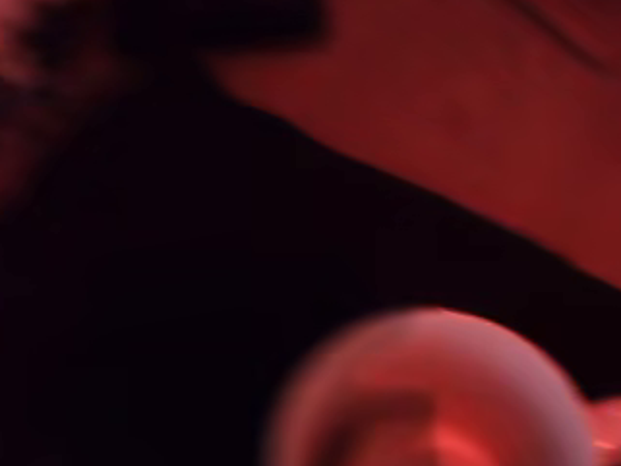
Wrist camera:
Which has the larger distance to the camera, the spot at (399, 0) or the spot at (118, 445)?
the spot at (399, 0)
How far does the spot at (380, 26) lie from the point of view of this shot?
37.7 cm
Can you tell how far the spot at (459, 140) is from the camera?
35.0 cm
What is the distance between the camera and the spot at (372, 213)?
32.8 cm
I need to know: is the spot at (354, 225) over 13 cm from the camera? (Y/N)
Y
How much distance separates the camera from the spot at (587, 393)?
29.6 cm
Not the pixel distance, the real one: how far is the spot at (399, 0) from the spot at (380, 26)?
1.6 cm
